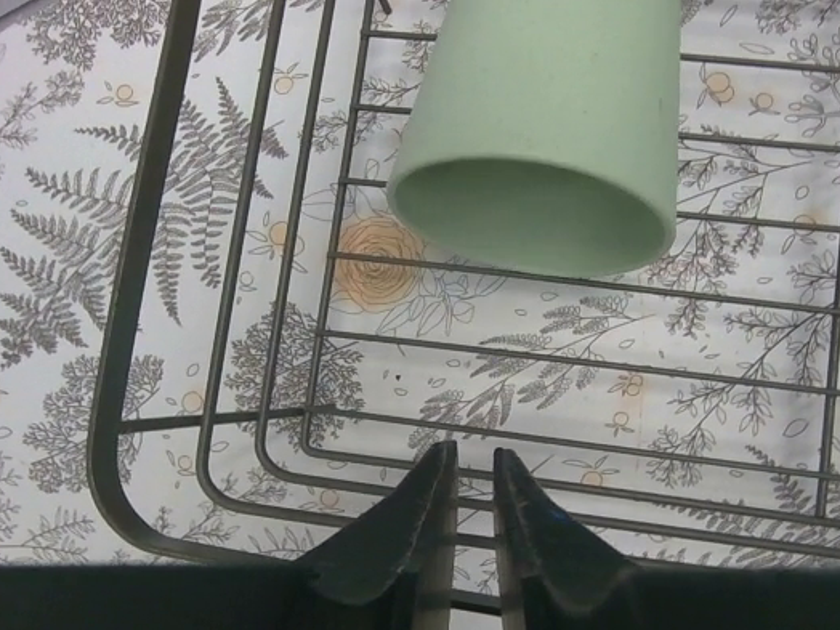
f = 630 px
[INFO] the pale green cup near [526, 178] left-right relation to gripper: right
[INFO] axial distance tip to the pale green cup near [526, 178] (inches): 5
